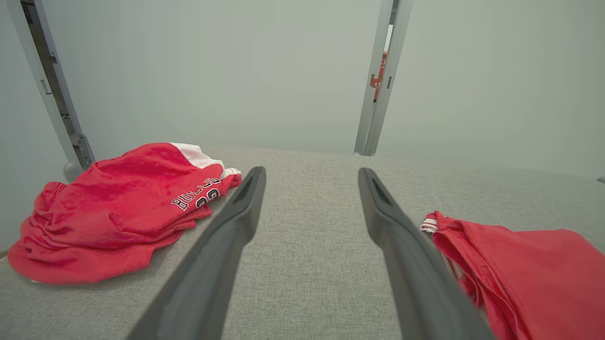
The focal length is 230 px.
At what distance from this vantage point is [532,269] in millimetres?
203

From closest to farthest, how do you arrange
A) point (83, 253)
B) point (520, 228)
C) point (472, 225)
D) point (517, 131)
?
1. point (83, 253)
2. point (472, 225)
3. point (520, 228)
4. point (517, 131)

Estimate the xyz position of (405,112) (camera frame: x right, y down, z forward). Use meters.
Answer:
(0.332, -0.161, 0.732)

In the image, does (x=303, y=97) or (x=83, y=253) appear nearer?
(x=83, y=253)

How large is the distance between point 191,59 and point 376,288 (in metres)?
0.749

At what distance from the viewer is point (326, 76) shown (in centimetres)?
68.9

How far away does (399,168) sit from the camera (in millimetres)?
442

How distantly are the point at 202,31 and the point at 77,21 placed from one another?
0.375m

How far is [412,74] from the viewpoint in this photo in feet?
2.228

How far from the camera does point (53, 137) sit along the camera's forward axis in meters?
0.548

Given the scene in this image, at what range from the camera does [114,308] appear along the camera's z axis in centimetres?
18.8

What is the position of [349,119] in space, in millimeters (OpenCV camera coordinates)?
(155, -140, 749)

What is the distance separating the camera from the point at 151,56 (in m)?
0.675

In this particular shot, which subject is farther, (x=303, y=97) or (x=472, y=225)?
(x=303, y=97)

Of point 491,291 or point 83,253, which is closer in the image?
point 491,291

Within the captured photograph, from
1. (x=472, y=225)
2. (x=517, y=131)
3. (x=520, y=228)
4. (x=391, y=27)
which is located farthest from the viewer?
(x=517, y=131)

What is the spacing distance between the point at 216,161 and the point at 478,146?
2.790 feet

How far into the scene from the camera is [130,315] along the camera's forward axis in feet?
0.609

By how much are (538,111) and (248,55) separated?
94.2cm

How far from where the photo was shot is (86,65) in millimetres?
689

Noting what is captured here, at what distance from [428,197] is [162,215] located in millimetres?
362

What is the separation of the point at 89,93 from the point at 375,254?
0.979 meters

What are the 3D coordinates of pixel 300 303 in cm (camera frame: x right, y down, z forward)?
(-0.2, 12.7, 20.4)
